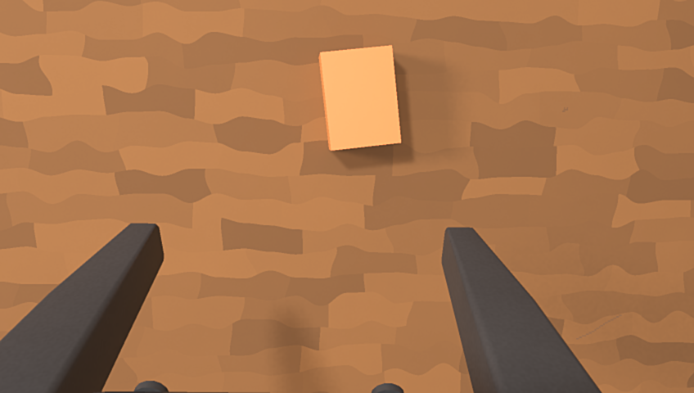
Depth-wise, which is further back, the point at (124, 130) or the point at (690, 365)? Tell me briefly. Probably the point at (690, 365).
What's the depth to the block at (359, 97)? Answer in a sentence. The camera is 19.5 centimeters from the block at (359, 97).
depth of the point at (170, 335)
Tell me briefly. Looks like 21.2 centimeters.
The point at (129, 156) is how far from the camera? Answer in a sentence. It's 20.3 centimeters away.
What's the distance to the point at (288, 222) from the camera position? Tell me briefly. About 21.1 centimeters from the camera.
